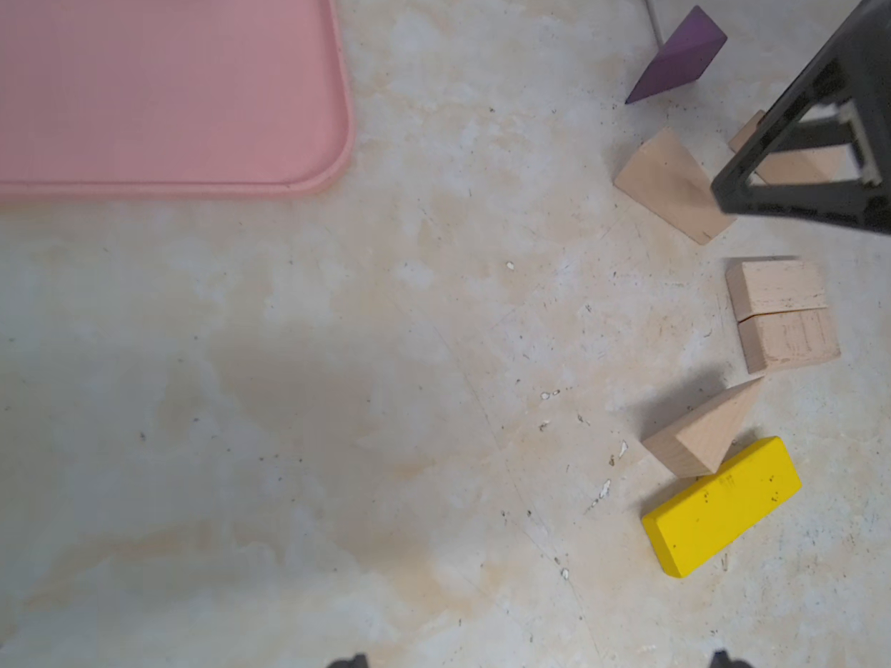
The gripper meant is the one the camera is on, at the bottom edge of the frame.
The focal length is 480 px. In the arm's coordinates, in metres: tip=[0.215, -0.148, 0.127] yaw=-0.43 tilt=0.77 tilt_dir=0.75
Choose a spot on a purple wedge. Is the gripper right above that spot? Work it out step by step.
Purple wedge: pixel (675, 57)
Going straight down, the gripper lands at: (424, 583)
Error right in the image ≈ 0.125 m
Error up in the image ≈ 0.258 m
Image right, in the arm's axes = (cos(yaw), sin(yaw)) = (cos(-0.43), sin(-0.43)) = (0.909, -0.417)
Image up, in the arm's axes = (-sin(yaw), cos(yaw)) = (0.417, 0.909)
Move = error right × image right + error up × image up = 0.125 × (0.909, -0.417) + 0.258 × (0.417, 0.909) = (0.221, 0.182) m
Goal = tip + move = (0.215, -0.148) + (0.221, 0.182) = (0.436, 0.034) m
Length of the move = √(0.221² + 0.182²) = 0.286 m
Lined up (within 0.02 m)? 0.286 ≥ 0.02, so no
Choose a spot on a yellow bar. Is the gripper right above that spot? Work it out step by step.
Yellow bar: pixel (721, 506)
Going straight down, the gripper lands at: (424, 583)
Error right in the image ≈ 0.142 m
Error up in the image ≈ 0.029 m
Image right, in the arm's axes = (cos(yaw), sin(yaw)) = (cos(-0.43), sin(-0.43)) = (0.909, -0.417)
Image up, in the arm's axes = (-sin(yaw), cos(yaw)) = (0.417, 0.909)
Move = error right × image right + error up × image up = 0.142 × (0.909, -0.417) + 0.029 × (0.417, 0.909) = (0.141, -0.033) m
Goal = tip + move = (0.215, -0.148) + (0.141, -0.033) = (0.356, -0.181) m
Length of the move = √(0.141² + (-0.033)²) = 0.145 m
Lined up (within 0.02 m)? 0.145 ≥ 0.02, so no
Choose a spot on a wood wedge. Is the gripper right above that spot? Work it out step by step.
Wood wedge: pixel (701, 431)
Going straight down, the gripper lands at: (424, 583)
Error right in the image ≈ 0.122 m
Error up in the image ≈ 0.061 m
Image right, in the arm's axes = (cos(yaw), sin(yaw)) = (cos(-0.43), sin(-0.43)) = (0.909, -0.417)
Image up, in the arm's axes = (-sin(yaw), cos(yaw)) = (0.417, 0.909)
Move = error right × image right + error up × image up = 0.122 × (0.909, -0.417) + 0.061 × (0.417, 0.909) = (0.136, 0.005) m
Goal = tip + move = (0.215, -0.148) + (0.136, 0.005) = (0.351, -0.143) m
Length of the move = √(0.136² + 0.005²) = 0.136 m
Lined up (within 0.02 m)? 0.136 ≥ 0.02, so no
